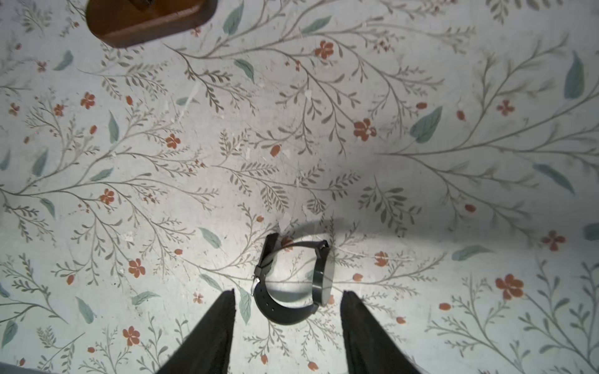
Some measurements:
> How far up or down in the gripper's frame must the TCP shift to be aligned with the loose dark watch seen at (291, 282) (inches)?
Down by 2.8 inches
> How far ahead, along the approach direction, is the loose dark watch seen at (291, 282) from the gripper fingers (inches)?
About 2.7 inches
